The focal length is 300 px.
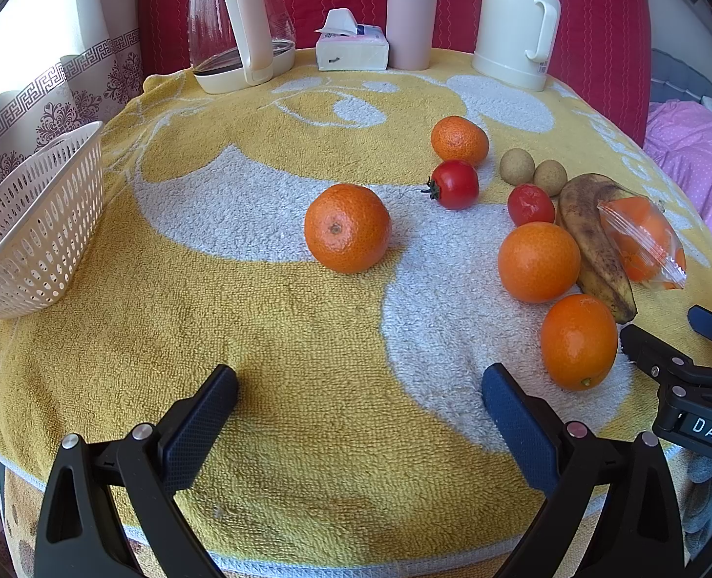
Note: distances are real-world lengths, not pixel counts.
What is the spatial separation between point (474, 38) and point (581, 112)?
489mm

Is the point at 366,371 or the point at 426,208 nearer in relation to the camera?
the point at 366,371

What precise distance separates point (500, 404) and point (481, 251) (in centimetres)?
8.4

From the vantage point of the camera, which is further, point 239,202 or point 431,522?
point 239,202

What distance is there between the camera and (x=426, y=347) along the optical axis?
0.119 metres

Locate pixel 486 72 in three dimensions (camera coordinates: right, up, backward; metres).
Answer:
(0.196, 0.326, -0.334)

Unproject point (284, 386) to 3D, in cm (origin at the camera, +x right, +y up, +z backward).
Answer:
(-2.7, -3.7, -10.9)

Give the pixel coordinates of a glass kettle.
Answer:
[239,28]

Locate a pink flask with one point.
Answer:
(412, 17)

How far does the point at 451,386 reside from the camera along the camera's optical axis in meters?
0.108

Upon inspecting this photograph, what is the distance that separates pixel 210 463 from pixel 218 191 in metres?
0.161

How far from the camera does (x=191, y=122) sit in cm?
24.2

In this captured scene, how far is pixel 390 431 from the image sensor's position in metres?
0.097

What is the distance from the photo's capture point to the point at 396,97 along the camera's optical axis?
24.2 cm

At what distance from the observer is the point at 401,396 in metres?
0.106

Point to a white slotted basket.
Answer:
[34,227]

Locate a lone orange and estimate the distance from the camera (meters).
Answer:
[347, 227], 0.120 meters

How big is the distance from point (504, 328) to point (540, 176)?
119 mm

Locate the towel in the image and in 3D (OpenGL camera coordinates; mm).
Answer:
(262, 315), at (-41, -12, -128)

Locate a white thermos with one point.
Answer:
[515,22]

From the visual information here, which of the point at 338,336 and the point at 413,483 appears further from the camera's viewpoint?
the point at 338,336

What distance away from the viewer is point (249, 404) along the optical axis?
4.11 inches

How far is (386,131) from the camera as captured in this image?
21.4 cm
